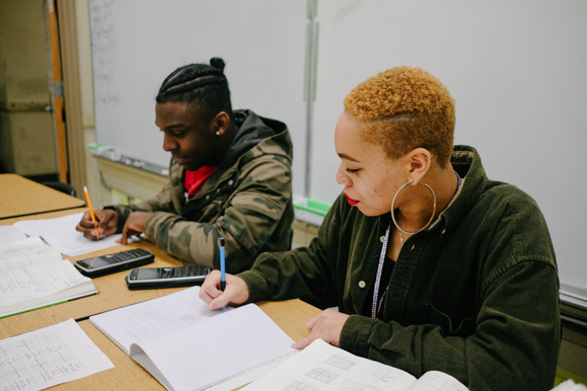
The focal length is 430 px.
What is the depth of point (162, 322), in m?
1.035
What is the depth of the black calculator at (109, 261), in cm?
133.2
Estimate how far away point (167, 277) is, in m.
1.230
